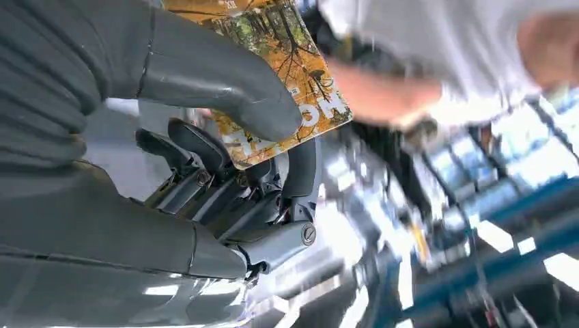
In this picture, how far from the camera is the spot at (386,134)? Give it in cm. Just the number.
=> 203
Find the depth of the spot at (376,130). Give it in cm. Just the number.
=> 203
Tell me how far it is between the spot at (376,130) and the spot at (386,134). Give it in cm. Just the number.
=> 8
